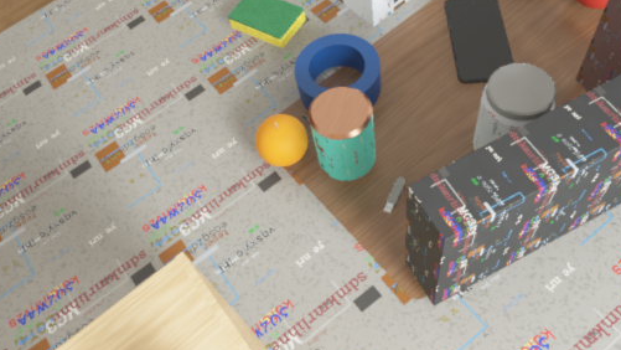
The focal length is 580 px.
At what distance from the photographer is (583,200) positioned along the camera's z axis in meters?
0.594

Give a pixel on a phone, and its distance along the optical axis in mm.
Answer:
[477, 36], 815 mm

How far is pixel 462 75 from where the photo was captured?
2.584 ft

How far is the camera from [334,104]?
26.35 inches

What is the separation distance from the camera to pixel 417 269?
2.124ft

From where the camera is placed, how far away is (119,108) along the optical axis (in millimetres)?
851

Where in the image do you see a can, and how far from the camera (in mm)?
(343, 132), 650 mm

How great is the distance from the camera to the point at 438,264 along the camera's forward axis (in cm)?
54.9

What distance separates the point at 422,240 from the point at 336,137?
157 mm

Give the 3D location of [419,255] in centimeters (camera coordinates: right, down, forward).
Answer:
(11.0, 8.0, 60.1)

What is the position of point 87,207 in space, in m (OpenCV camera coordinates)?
(-0.303, 0.044, 0.778)

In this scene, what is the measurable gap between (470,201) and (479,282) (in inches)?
7.78

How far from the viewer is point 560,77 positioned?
0.775m

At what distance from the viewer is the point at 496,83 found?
634 millimetres

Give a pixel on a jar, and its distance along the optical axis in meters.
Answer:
[512, 101], 0.622 meters
